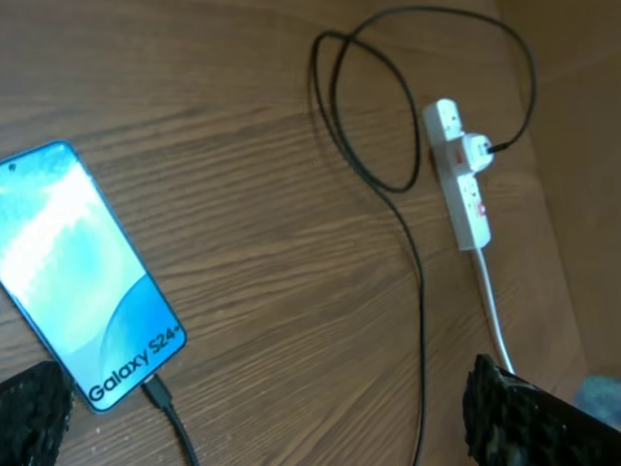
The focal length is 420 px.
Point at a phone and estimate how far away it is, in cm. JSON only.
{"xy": [27, 206], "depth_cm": 24.5}
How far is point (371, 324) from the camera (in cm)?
43.7
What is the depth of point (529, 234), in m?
0.76
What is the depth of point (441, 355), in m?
0.51
